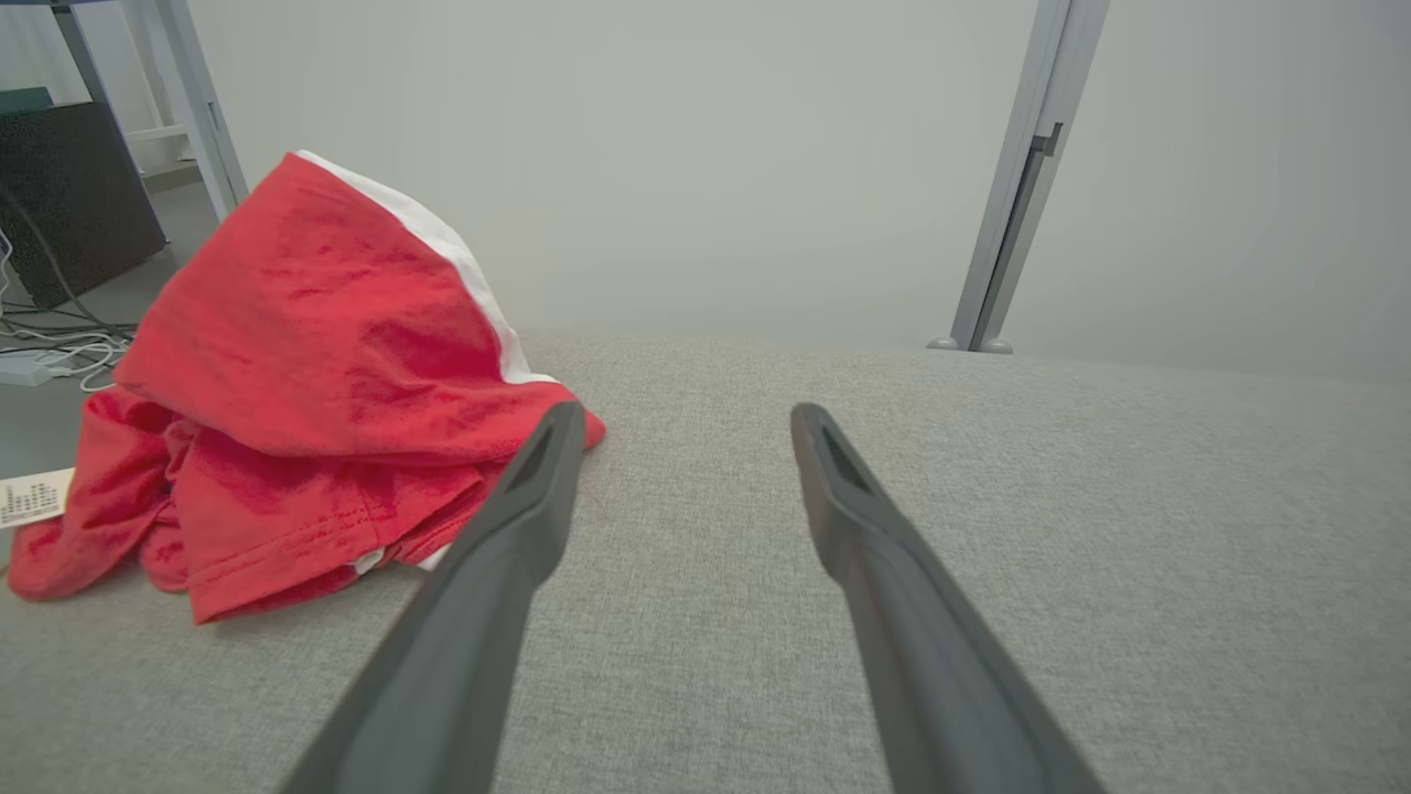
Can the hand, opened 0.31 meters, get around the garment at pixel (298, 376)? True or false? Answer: True
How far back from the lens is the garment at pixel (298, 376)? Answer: Approximately 0.191 meters
